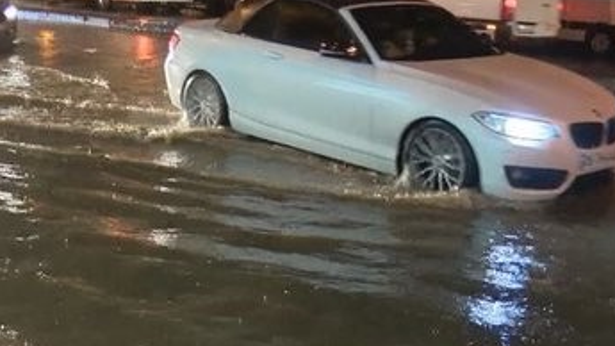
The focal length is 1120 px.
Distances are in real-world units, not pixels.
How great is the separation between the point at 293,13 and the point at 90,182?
2307 mm

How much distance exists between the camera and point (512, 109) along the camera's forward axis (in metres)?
7.90

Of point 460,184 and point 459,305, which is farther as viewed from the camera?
point 460,184

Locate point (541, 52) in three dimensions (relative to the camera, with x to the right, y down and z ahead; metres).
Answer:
(4.56, -2.34, 22.17)

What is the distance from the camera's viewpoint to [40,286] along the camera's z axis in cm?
616

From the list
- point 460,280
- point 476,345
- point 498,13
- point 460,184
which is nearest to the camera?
point 476,345

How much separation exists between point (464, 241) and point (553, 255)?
22.6 inches

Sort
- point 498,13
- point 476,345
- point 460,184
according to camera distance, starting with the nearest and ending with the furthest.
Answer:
point 476,345 < point 460,184 < point 498,13

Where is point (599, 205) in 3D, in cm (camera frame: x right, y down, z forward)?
(219, 25, 849)

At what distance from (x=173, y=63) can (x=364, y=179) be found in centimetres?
282

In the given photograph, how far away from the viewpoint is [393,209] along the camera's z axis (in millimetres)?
8059

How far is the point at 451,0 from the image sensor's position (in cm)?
1965

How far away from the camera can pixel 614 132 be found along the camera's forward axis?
8385 millimetres

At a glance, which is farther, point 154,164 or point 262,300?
point 154,164

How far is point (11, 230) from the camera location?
7.33 meters

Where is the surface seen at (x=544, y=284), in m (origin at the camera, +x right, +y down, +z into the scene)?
(1.38, 0.65, 6.54)

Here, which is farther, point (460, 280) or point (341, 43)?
point (341, 43)

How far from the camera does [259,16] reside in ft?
32.9

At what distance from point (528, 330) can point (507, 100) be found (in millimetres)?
2614

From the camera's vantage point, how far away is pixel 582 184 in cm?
840

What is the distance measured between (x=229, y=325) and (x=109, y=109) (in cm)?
742

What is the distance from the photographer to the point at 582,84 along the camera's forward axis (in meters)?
8.76

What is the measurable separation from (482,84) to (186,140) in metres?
3.34
